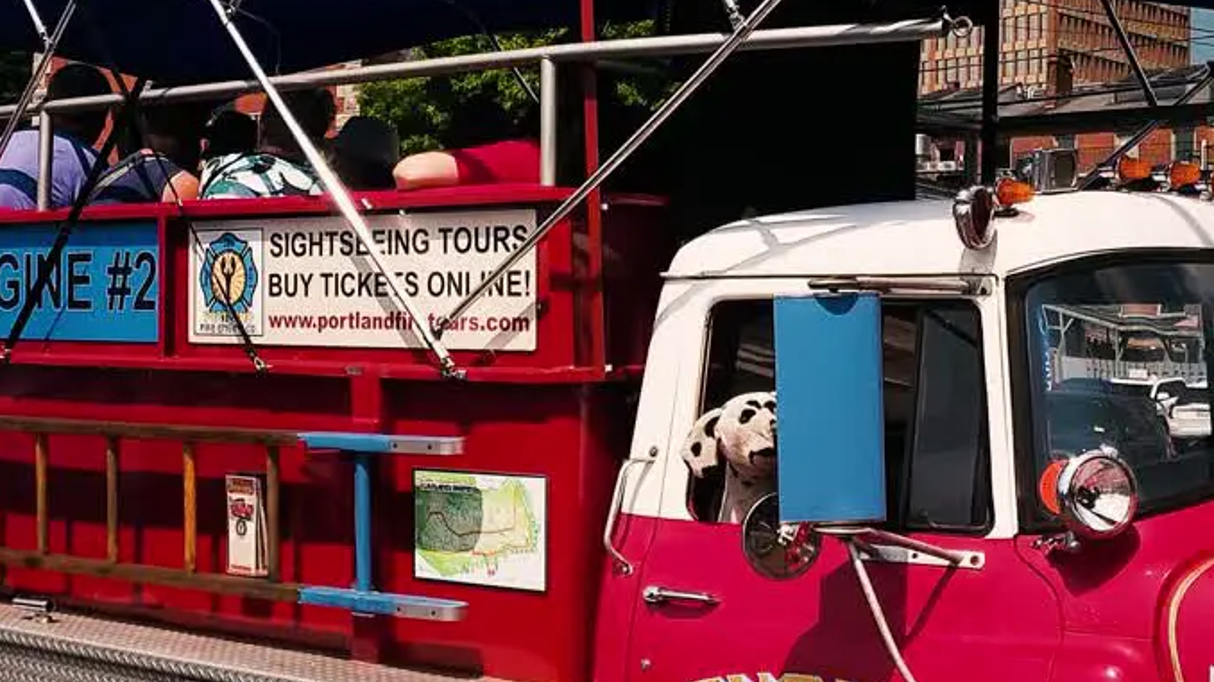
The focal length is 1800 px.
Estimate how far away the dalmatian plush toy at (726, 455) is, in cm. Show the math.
Edges: (733, 396), (733, 523)
True size ~ 28.8 cm
Size in pixels = 523 - 396 = 127 px
Depth = focal length * true size / size in pixels = 1800 * 28.8 / 127 = 408.2 cm
